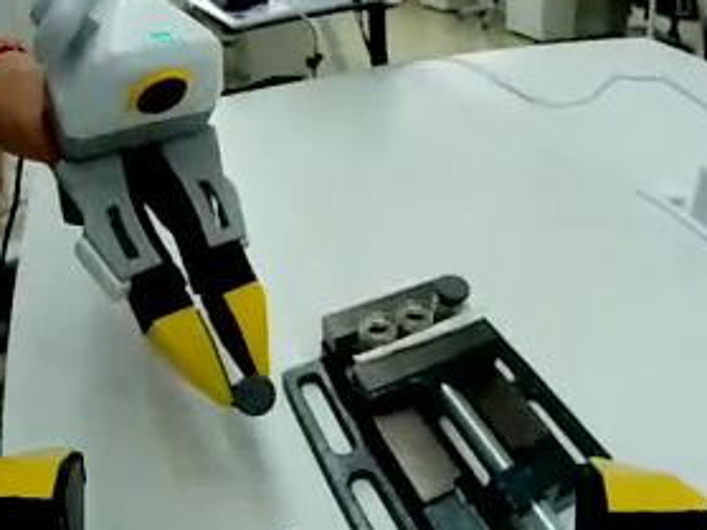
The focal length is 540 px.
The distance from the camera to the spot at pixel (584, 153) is 548 millimetres.
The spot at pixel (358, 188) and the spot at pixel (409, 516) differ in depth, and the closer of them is the spot at pixel (409, 516).
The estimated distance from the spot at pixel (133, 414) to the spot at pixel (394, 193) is 297 millimetres.
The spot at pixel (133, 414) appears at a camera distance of 293 millimetres.
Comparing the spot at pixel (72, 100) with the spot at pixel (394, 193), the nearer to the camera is the spot at pixel (72, 100).
